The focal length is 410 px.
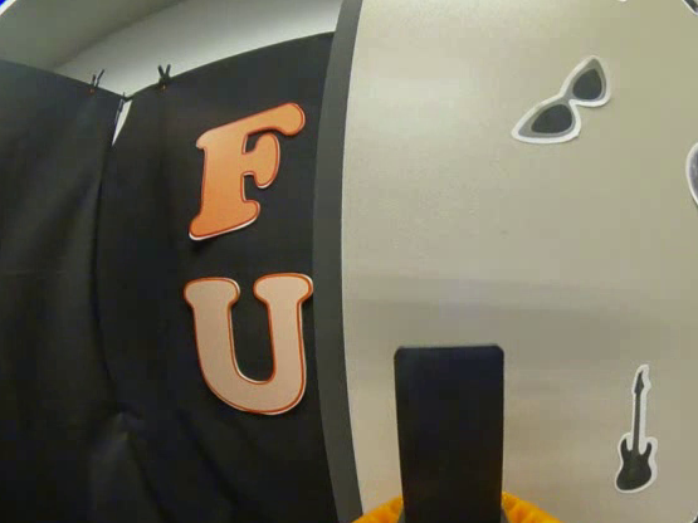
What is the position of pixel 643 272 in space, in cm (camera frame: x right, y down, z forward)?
(11.1, 0.1, 12.9)

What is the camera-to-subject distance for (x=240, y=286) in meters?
0.775

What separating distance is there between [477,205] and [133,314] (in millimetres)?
900

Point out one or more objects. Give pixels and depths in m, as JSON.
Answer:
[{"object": "cabinet door", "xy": [591, 272], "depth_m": 0.135}, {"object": "black handle", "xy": [450, 485], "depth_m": 0.096}]

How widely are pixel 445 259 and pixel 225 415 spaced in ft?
2.436

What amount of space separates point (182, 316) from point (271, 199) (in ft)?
1.056

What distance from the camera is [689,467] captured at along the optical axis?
0.360ft

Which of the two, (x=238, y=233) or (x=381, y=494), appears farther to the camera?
(x=238, y=233)

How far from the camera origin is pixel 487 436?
0.097 m

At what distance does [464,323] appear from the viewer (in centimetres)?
14.5

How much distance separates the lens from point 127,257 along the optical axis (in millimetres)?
889

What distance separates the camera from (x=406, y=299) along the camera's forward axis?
0.151m

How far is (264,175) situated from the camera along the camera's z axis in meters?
0.808

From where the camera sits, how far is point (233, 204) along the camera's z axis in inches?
32.24

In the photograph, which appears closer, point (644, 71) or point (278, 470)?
point (644, 71)

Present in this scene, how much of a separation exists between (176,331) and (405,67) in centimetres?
79.1

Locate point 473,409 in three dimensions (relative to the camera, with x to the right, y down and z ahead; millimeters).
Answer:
(32, 45, 99)
